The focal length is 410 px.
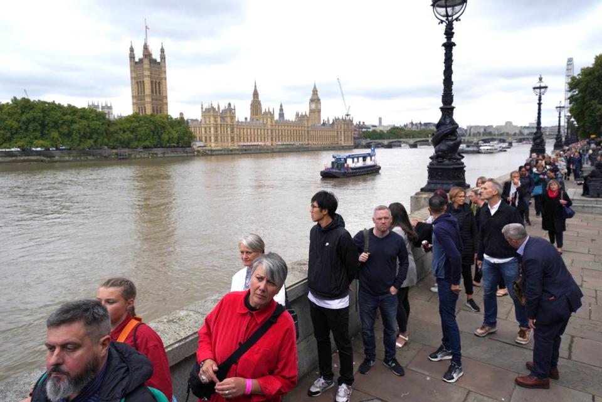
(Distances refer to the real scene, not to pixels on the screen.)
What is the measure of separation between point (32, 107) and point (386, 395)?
222 ft

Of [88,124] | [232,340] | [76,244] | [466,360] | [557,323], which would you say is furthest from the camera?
[88,124]

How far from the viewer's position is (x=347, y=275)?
9.95ft

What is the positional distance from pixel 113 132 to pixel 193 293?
66.1 meters

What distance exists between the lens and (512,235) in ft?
10.1

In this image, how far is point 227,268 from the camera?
10.2m

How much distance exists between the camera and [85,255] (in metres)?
11.8

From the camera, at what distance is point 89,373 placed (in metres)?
1.32

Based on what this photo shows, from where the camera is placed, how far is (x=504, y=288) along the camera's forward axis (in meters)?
5.29

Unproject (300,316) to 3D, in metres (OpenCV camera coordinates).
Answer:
(0.00, 0.94, 3.34)

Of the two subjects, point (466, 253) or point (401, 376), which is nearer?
point (401, 376)

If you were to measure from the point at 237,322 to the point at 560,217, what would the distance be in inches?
260

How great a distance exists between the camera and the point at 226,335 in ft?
6.61

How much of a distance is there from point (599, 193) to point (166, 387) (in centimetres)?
1353

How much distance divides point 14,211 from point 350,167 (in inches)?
1085

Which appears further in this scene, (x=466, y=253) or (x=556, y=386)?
(x=466, y=253)

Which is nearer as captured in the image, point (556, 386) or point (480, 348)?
point (556, 386)

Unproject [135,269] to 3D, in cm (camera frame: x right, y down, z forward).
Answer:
(-421, 174, 1043)

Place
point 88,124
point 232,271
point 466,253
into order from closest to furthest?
point 466,253 < point 232,271 < point 88,124

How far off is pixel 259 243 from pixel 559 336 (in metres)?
2.42

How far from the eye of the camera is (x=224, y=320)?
2.06m

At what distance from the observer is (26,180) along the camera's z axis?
32156 millimetres

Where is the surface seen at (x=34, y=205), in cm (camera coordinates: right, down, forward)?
(-1338, 22, 2050)
